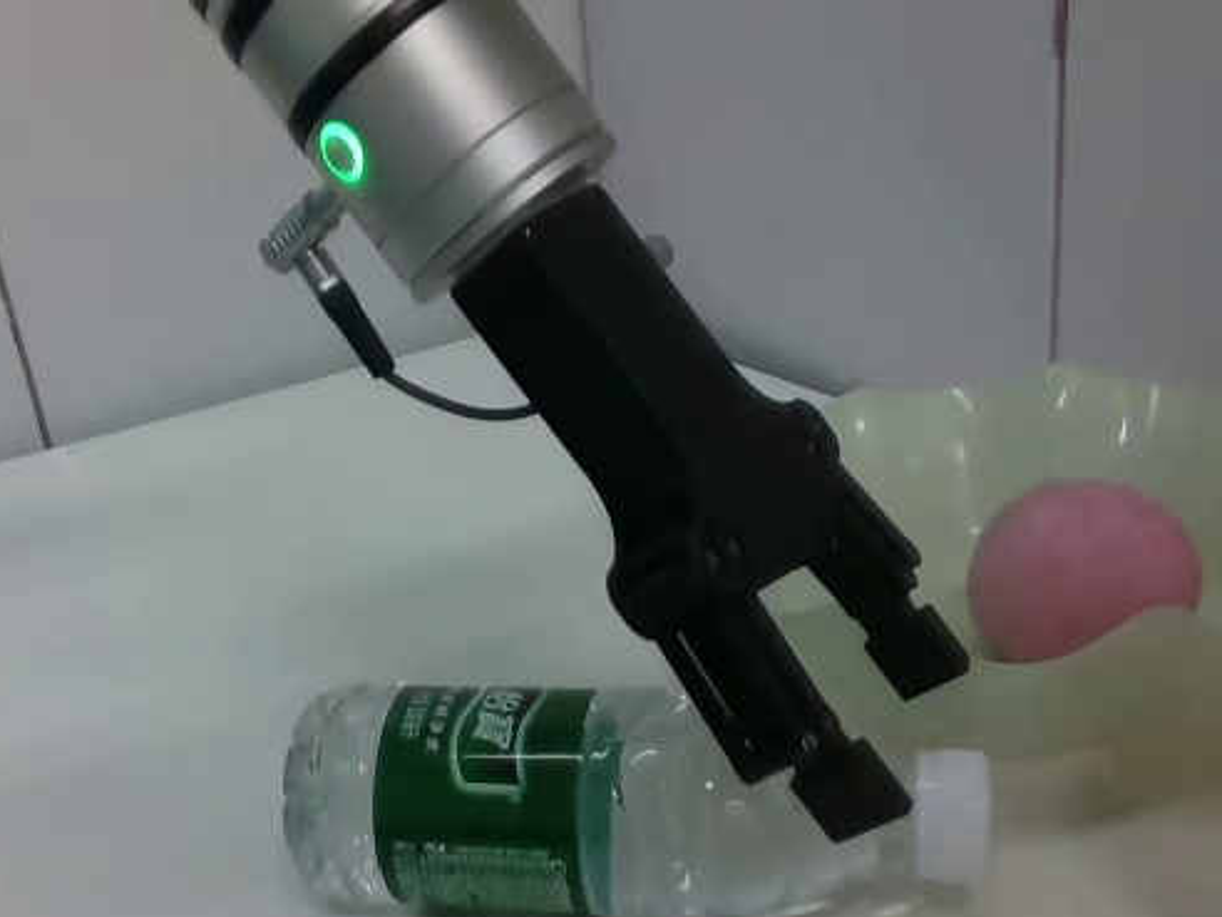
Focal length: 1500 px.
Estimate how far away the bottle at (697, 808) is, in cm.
37.5
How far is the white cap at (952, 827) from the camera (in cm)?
36.4
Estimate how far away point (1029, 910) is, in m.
0.385
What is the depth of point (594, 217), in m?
0.311
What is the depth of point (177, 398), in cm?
88.8
